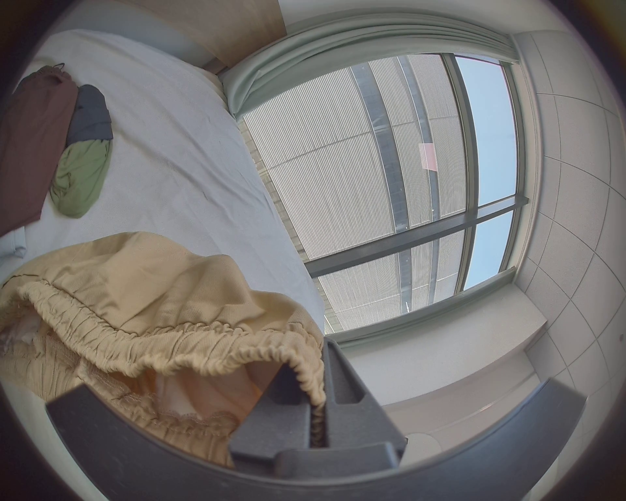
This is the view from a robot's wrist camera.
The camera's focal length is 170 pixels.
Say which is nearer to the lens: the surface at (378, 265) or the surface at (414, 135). surface at (414, 135)
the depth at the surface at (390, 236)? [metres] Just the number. 1.39
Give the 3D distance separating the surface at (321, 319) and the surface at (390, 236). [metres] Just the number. 0.91
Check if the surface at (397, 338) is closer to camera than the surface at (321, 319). no
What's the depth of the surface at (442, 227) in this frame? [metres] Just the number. 1.25
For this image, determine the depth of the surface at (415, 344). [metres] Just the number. 1.53
